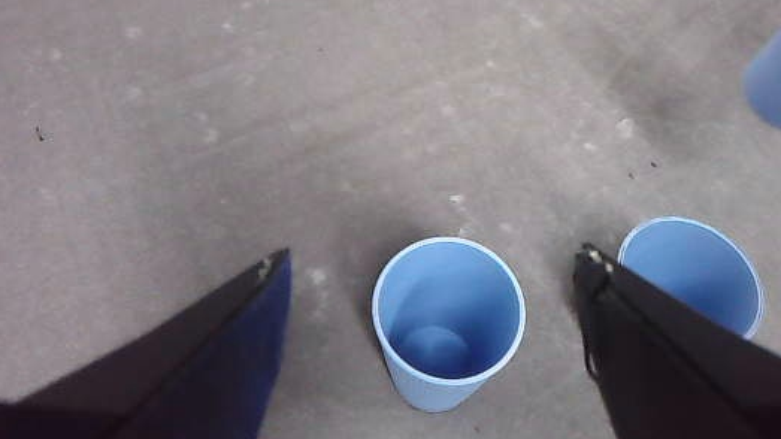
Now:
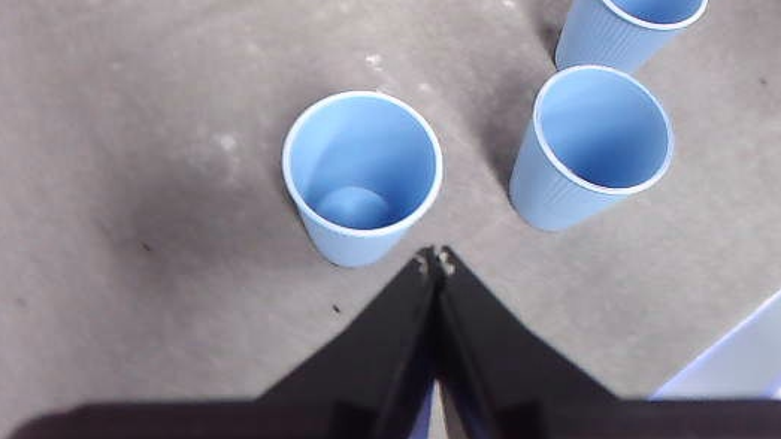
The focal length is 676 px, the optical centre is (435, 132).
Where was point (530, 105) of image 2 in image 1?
[613, 249]
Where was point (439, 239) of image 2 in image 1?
[521, 388]
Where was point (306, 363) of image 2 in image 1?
on the gripper
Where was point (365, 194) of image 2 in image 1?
[446, 335]
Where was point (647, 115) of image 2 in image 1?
[734, 270]
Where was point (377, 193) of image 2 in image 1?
[458, 334]
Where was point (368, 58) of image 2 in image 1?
[452, 198]
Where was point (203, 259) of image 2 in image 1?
[289, 394]
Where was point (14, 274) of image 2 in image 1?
hidden
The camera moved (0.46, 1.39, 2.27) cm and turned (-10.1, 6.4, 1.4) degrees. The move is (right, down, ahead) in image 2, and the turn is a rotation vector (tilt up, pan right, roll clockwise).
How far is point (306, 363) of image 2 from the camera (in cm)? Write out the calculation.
In image 1: it moves with the camera, so can't triangulate
Estimated depth ≈ 8.8 cm
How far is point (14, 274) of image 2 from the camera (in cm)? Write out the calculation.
In image 1: hidden, so can't triangulate
Estimated depth ≈ 40.7 cm
